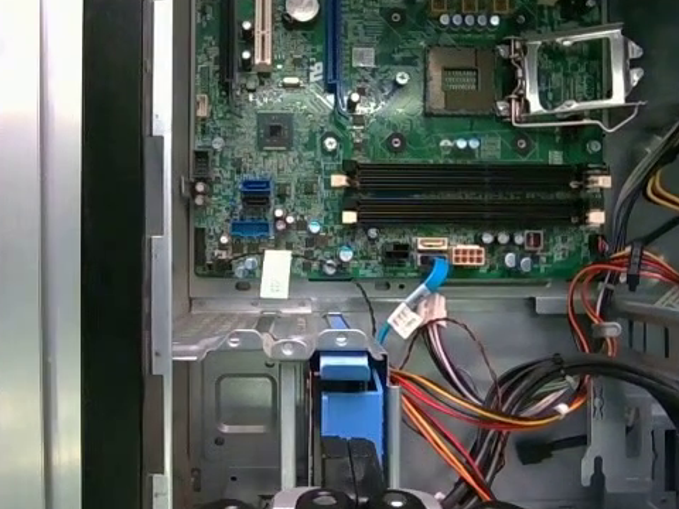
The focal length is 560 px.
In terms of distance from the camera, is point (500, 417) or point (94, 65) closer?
point (94, 65)

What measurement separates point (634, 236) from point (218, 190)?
25.5 centimetres

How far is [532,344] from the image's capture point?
1.145ft

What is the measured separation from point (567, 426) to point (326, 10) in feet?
0.952

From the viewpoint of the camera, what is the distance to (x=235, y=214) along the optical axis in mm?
325

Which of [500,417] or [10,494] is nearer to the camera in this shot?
[500,417]

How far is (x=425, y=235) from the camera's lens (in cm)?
33.1

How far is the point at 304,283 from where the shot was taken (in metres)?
0.332

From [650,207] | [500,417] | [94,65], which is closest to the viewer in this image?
[94,65]

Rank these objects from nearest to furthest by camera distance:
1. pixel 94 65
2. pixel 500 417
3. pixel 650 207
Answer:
pixel 94 65
pixel 500 417
pixel 650 207

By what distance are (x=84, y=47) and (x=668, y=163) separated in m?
0.309

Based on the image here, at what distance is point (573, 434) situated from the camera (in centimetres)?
34.9

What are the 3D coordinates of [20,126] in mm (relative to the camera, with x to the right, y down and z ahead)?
(-198, -79, 333)

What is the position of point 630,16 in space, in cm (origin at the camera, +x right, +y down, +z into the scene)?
(16.7, -13.7, 32.6)

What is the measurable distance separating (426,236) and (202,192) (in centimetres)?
13.2

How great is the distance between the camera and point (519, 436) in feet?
1.160

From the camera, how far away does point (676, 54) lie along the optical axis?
11.35 inches

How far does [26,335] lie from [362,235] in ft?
0.708

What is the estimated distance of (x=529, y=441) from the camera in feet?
1.157

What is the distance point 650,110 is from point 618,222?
64 millimetres

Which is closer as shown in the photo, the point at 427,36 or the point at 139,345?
the point at 139,345

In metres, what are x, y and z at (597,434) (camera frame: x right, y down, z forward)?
(0.134, 0.094, 0.297)

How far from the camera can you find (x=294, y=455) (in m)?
0.192
